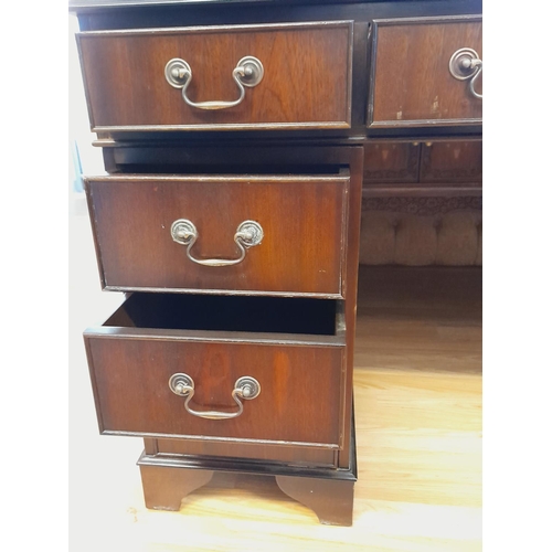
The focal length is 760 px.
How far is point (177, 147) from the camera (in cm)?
98.1
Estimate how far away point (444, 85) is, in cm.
90.4
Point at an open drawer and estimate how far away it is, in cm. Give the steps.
Position in the image: (222, 232)
Edges: (94, 230), (346, 234)
Size in the image = sqrt((346 - 94)^2 + (234 - 230)^2) = 252 px
Physical size ≈ 31.1 cm
Distance = focal length * physical size / size in the image = 760 * 31.1 / 252 = 93.8 cm
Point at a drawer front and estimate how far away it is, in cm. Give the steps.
Position in the image: (214, 80)
Edges: (84, 80), (349, 75)
Size in the image = sqrt((349 - 84)^2 + (80 - 75)^2) = 265 px
Physical size ≈ 31.3 cm
Distance = focal length * physical size / size in the image = 760 * 31.3 / 265 = 89.8 cm
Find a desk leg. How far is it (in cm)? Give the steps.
Position in the image: (170, 485)
Edges: (144, 491), (212, 476)
Size in the image = sqrt((212 - 144)^2 + (491 - 476)^2) = 70 px
Physical size ≈ 10.6 cm
Distance = focal length * physical size / size in the image = 760 * 10.6 / 70 = 115.1 cm
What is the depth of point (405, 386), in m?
1.443
